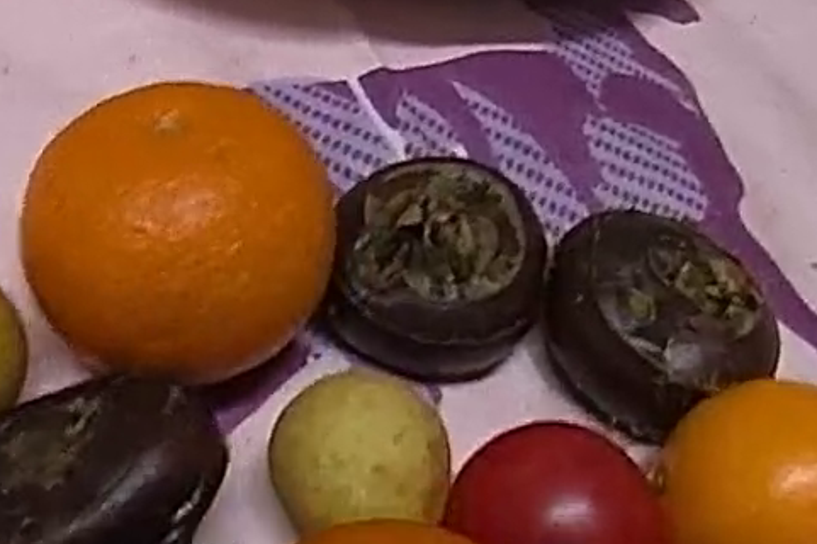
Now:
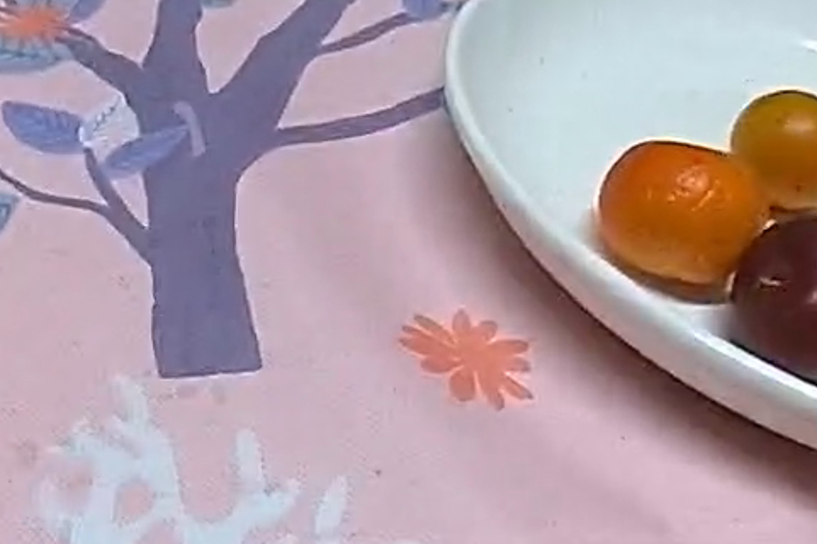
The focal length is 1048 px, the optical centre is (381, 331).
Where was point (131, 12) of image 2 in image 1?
out of view
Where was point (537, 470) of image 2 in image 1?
out of view
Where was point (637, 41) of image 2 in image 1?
out of view
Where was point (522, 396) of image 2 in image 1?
out of view
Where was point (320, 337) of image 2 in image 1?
out of view
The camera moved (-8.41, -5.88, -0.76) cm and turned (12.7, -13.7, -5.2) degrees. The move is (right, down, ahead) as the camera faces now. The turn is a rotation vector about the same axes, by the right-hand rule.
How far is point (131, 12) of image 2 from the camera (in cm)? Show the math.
In image 1: out of view, so can't triangulate
Depth ≈ 34.8 cm
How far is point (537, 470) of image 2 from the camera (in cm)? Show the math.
In image 1: out of view, so can't triangulate
Depth ≈ 22.2 cm
